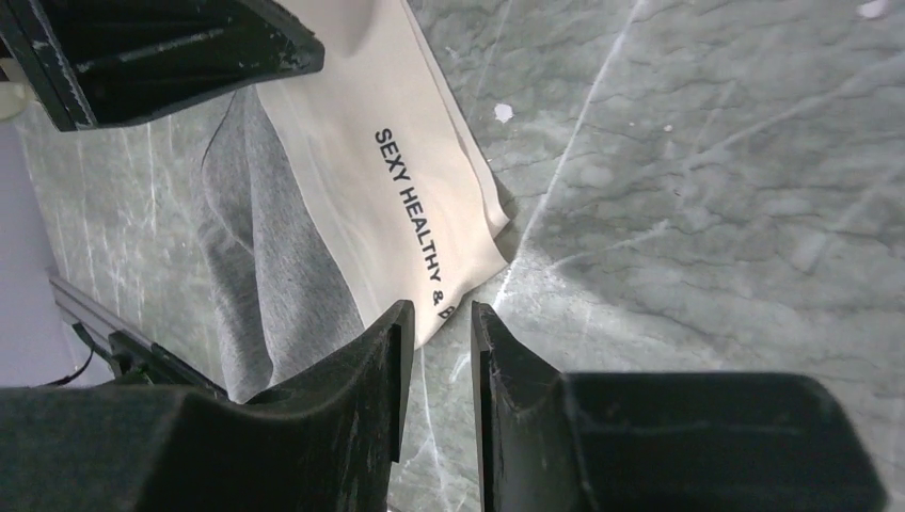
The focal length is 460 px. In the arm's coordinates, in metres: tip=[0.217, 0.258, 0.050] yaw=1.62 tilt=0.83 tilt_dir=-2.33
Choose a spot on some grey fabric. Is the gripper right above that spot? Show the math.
Grey fabric: at (287, 314)
Spot straight below the gripper: (509, 276)
Error right in the image ≈ -0.081 m
Error up in the image ≈ -0.021 m
Image right, in the arm's axes = (cos(yaw), sin(yaw)) = (cos(1.62), sin(1.62)) = (-0.049, 0.999)
Image up, in the arm's axes = (-sin(yaw), cos(yaw)) = (-0.999, -0.049)
Move = error right * image right + error up * image up = -0.081 * (-0.049, 0.999) + (-0.021) * (-0.999, -0.049) = (0.025, -0.080) m
Target = tip + move = (0.217, 0.258) + (0.025, -0.080) = (0.242, 0.178) m
Distance to move = sqrt(0.025^2 + (-0.080)^2) = 0.084 m
Lined up (within 0.02 m)? 0.084 >= 0.02, so no
